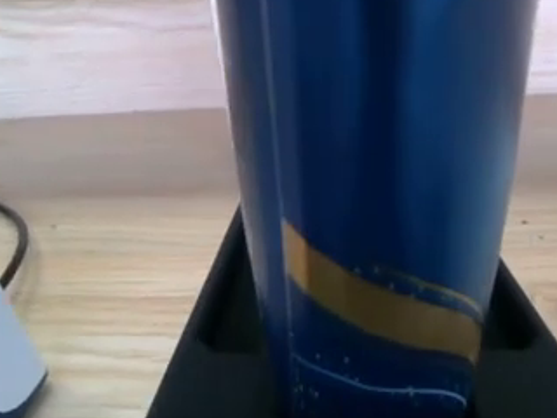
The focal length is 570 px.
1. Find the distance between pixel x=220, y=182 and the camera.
Around 13.5 inches
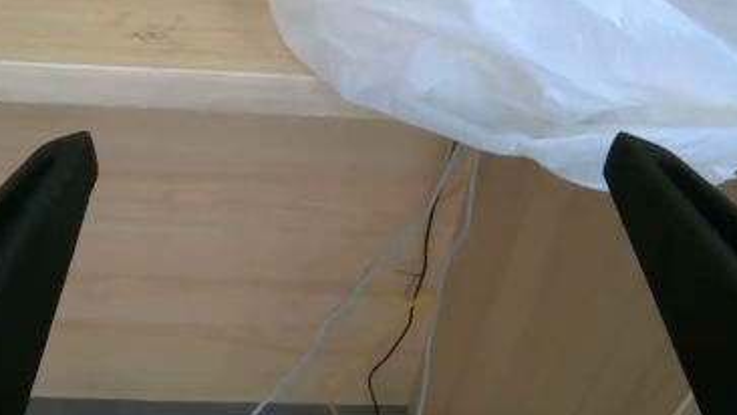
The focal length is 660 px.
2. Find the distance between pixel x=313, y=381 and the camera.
Around 42.8 inches
